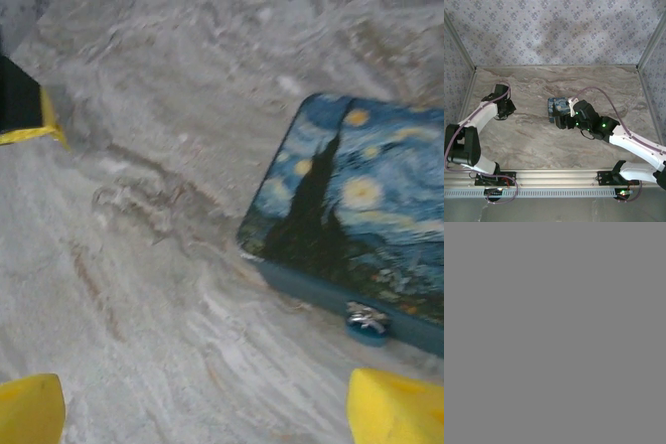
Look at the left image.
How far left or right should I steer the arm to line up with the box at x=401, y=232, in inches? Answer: 4.3 inches to the right
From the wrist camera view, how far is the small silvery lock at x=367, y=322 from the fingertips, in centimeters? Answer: roughly 17.1 centimeters
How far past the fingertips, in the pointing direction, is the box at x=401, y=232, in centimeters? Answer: roughly 12.7 centimeters
